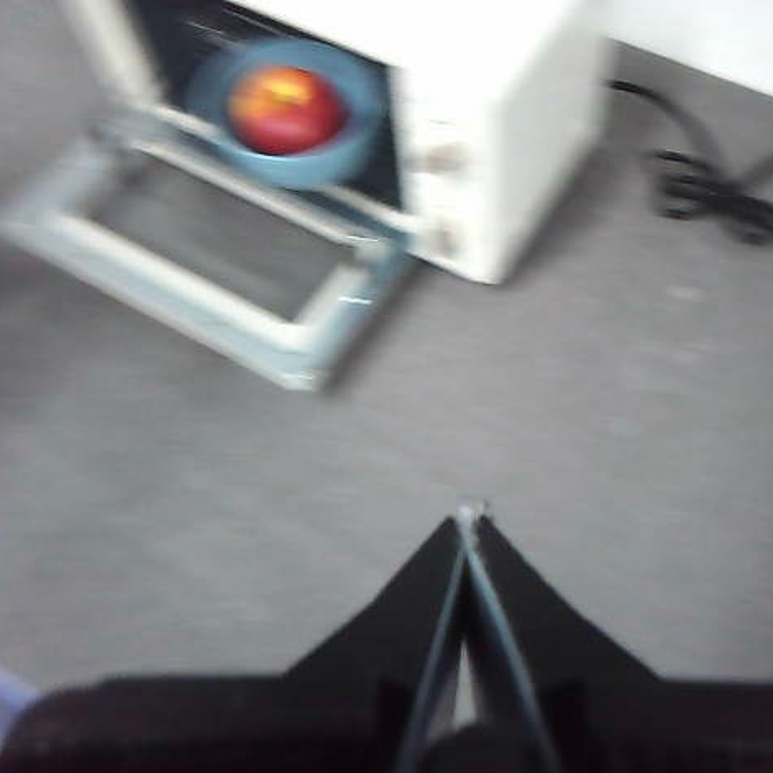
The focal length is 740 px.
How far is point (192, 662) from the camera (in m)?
0.465
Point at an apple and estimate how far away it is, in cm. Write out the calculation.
Pixel: (286, 110)
Opposite edges: (228, 110), (345, 110)
Size in pixels = 345 - 228 = 117 px
True size ≈ 8.6 cm
Depth = focal length × true size / size in pixels = 740 × 8.6 / 117 = 54.4 cm
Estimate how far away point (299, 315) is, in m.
0.601
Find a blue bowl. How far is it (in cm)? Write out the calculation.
Pixel: (337, 160)
Opposite edges: (286, 40), (286, 186)
Size in pixels = 186 - 40 = 146 px
True size ≈ 9.7 cm
Depth = focal length × true size / size in pixels = 740 × 9.7 / 146 = 49.2 cm
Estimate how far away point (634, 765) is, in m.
0.053
